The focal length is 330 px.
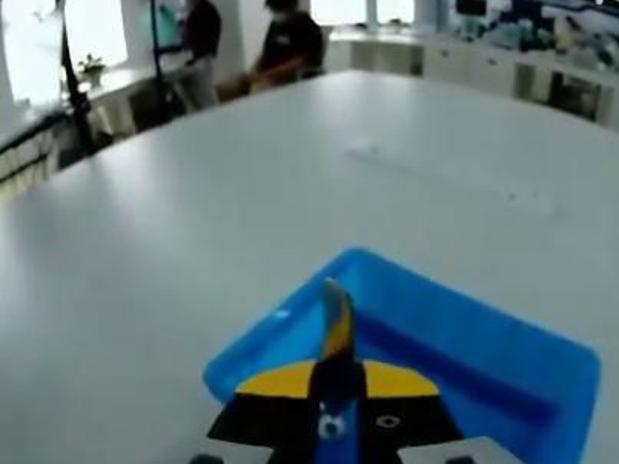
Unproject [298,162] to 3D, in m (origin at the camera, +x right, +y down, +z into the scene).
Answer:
(-0.015, -0.094, 0.436)

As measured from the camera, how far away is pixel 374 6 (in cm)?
434.1

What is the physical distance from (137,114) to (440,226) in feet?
8.19

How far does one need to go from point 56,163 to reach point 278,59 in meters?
1.55

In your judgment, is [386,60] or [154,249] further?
[386,60]

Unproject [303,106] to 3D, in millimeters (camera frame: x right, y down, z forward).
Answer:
(-16, -263, 653)

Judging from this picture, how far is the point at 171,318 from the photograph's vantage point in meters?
0.23

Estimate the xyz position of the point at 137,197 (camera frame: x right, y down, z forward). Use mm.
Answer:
(-232, -41, 393)

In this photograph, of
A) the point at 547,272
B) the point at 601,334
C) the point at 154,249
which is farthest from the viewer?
the point at 154,249

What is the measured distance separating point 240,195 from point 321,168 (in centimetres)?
11.2

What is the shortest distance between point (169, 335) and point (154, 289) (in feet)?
0.18

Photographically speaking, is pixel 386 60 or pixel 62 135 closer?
pixel 62 135

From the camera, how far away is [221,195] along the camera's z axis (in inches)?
14.86

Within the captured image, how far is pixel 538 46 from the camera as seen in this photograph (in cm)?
313.7

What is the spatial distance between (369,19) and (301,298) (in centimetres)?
563.8

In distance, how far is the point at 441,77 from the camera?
2.11 metres

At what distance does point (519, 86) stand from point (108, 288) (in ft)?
8.71

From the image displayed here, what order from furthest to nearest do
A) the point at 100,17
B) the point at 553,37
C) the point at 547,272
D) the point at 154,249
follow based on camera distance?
1. the point at 553,37
2. the point at 100,17
3. the point at 154,249
4. the point at 547,272

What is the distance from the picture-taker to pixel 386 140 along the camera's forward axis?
18.80 inches

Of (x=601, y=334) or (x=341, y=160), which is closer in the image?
(x=601, y=334)

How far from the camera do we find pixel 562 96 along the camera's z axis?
9.664 ft

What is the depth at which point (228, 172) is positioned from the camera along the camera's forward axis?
42.5 cm

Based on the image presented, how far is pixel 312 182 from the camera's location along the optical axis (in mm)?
387
